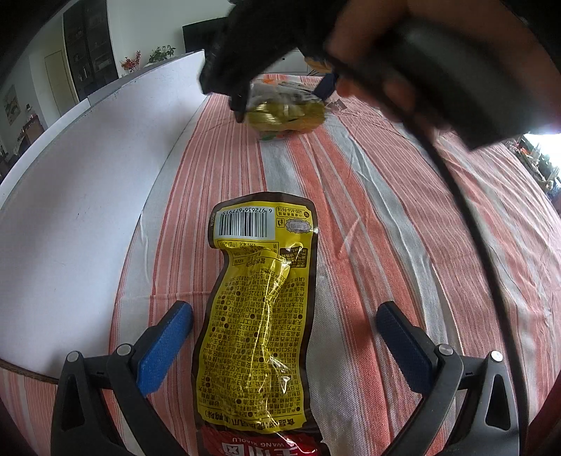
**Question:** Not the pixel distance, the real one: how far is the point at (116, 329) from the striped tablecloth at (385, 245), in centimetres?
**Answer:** 18.6 cm or so.

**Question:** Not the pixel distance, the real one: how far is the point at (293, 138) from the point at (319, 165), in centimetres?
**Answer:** 5.4 cm or so.

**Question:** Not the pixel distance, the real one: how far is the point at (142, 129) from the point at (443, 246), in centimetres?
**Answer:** 26.9 cm or so.

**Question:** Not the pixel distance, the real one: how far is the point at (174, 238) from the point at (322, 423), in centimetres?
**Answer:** 14.4 cm or so.

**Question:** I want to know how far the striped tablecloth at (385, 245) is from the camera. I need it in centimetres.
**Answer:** 13.3 cm or so.

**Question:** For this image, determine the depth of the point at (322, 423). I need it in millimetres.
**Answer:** 74 mm or so.

